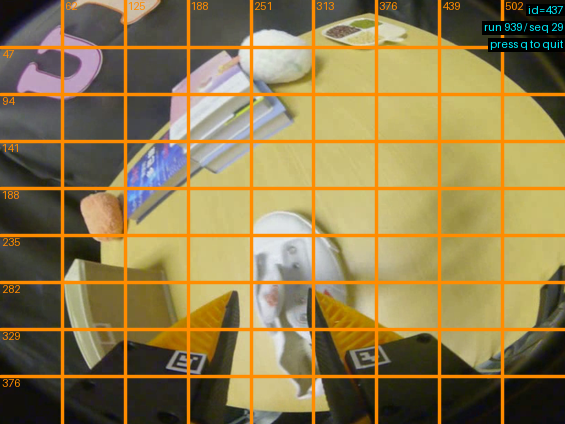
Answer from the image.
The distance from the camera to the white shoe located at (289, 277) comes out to 22 cm.
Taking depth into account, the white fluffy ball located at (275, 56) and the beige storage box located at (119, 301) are 51 cm apart.
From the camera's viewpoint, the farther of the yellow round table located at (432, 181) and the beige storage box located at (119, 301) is the beige storage box.
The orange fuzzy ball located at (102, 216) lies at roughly 46 cm from the camera.
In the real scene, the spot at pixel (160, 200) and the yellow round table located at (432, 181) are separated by 49 cm, point to point.
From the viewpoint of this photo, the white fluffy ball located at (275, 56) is 28 cm away.
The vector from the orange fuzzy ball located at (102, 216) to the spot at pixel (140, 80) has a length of 48 cm.
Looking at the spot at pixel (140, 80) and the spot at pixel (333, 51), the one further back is the spot at pixel (140, 80).
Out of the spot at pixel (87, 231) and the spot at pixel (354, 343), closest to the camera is the spot at pixel (354, 343).
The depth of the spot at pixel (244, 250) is 30 cm.
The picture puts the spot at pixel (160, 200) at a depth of 44 cm.
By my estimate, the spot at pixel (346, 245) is 24 cm from the camera.
